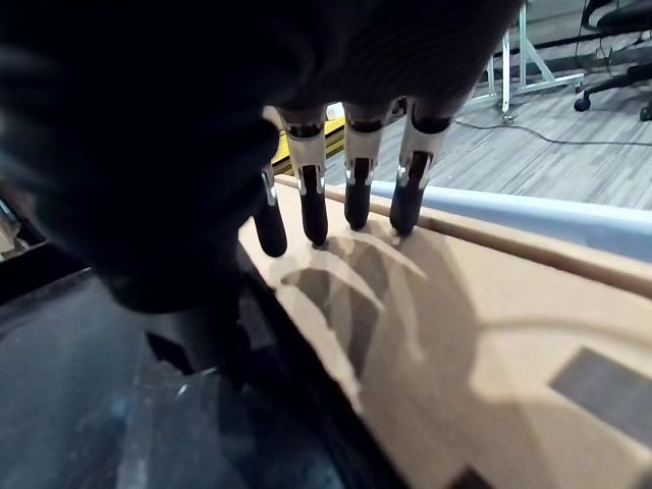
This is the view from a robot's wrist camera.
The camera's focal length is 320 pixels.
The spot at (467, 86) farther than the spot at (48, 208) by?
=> 2.7 centimetres.
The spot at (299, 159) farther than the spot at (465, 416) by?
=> 4.1 centimetres.
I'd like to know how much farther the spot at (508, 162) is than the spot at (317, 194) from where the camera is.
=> 134.7 centimetres.
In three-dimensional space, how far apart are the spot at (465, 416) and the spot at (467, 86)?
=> 8.7 centimetres.
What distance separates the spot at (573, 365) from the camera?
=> 8.4 centimetres.
